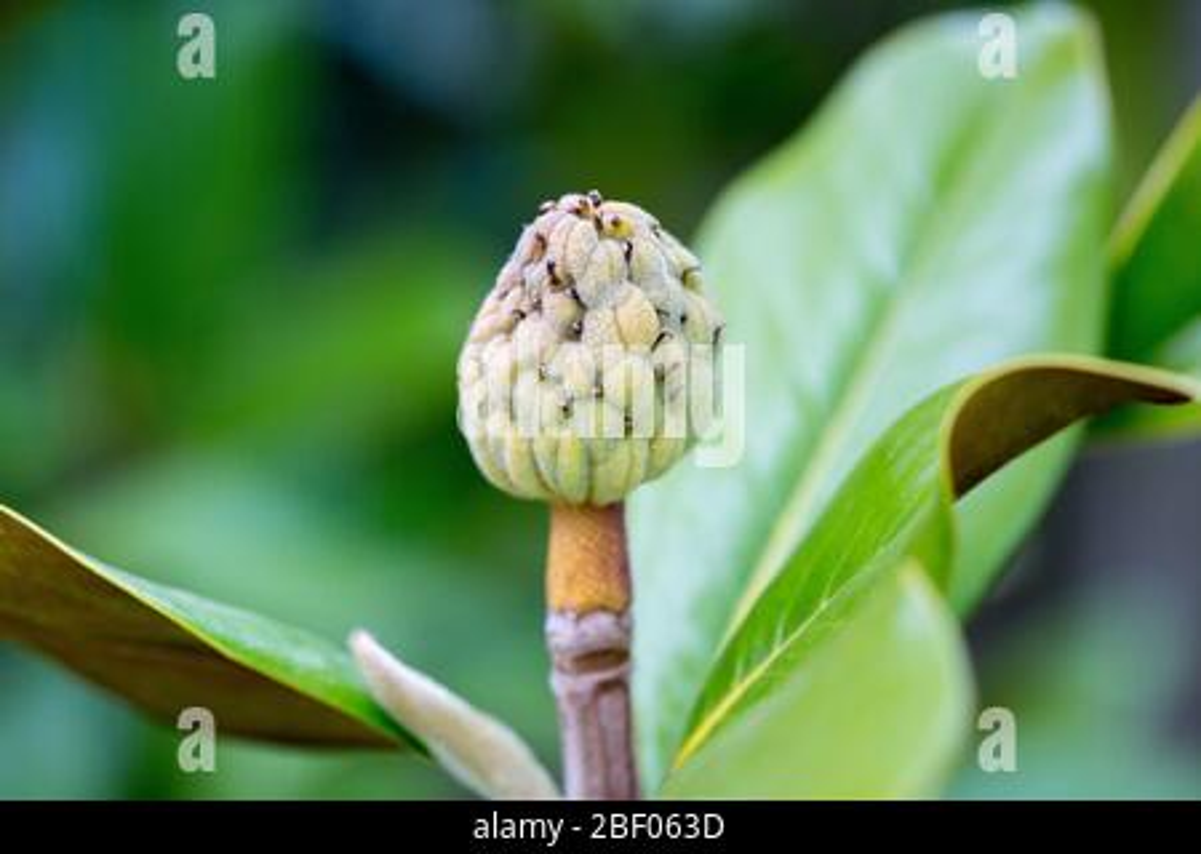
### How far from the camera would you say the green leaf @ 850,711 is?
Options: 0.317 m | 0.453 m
0.453 m

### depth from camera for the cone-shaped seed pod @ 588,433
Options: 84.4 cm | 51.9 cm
51.9 cm

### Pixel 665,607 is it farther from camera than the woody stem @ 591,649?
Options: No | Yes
Yes

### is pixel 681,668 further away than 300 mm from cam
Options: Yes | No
Yes

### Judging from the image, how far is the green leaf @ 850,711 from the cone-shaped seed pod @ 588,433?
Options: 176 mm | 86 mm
86 mm

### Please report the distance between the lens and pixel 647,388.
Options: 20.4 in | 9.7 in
20.4 in

